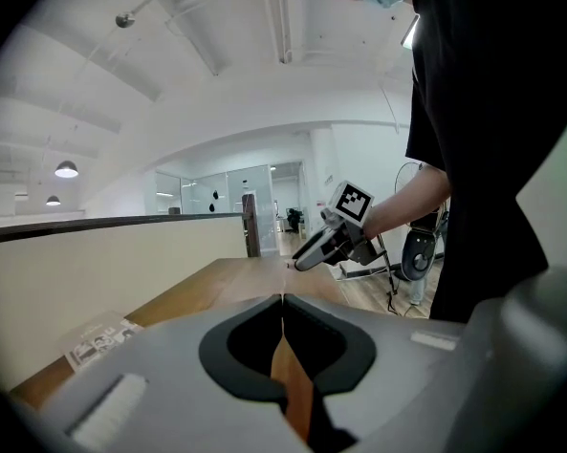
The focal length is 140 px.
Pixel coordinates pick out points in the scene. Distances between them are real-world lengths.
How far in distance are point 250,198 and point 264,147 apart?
7.560 feet

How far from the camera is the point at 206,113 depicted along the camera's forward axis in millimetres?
1806

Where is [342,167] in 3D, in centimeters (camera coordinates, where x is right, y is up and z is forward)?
(78.5, 78.0, 175.2)

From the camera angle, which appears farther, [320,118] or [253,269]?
[320,118]

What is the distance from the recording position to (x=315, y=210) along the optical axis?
320.1cm

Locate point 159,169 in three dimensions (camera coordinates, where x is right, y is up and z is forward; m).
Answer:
(-3.000, 1.370, 2.709)

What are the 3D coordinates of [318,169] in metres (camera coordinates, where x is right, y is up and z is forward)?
(0.793, 1.279, 3.060)

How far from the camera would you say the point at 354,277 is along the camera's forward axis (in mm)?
1922

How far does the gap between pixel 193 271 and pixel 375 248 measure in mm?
707

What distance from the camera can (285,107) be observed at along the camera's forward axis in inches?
67.55

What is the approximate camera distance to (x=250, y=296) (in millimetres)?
395

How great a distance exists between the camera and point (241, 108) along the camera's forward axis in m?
1.765

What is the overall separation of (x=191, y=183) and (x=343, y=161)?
4191 millimetres

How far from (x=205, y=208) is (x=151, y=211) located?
154.6cm

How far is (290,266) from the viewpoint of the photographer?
272 millimetres

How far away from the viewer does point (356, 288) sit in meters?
1.691

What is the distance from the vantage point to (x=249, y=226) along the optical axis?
1.847 m

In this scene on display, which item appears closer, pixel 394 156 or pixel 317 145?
pixel 394 156

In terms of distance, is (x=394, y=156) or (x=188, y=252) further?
(x=394, y=156)

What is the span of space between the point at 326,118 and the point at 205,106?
1.958 metres

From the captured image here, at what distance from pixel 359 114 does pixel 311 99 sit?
2.368 ft

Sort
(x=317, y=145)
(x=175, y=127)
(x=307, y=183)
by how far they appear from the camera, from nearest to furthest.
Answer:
(x=175, y=127) → (x=317, y=145) → (x=307, y=183)

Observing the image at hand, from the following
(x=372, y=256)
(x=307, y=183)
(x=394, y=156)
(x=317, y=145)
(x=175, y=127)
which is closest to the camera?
(x=372, y=256)
